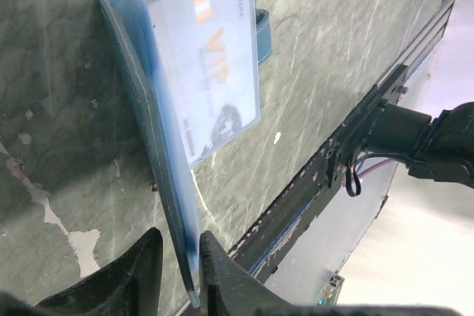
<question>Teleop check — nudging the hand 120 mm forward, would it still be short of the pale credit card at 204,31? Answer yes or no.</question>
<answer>No</answer>
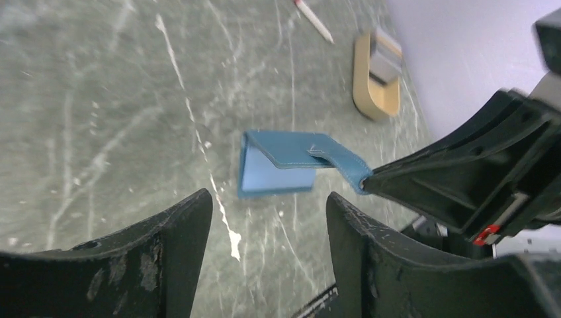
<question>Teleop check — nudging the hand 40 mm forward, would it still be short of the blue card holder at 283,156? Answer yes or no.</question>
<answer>Yes</answer>
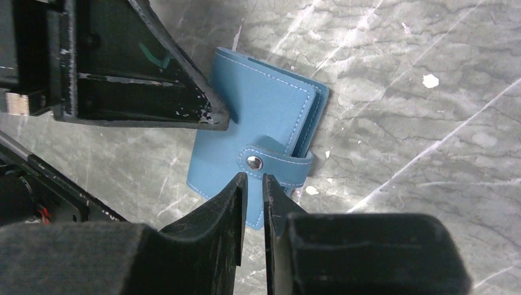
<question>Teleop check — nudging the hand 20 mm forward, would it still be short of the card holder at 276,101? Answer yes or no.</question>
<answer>Yes</answer>
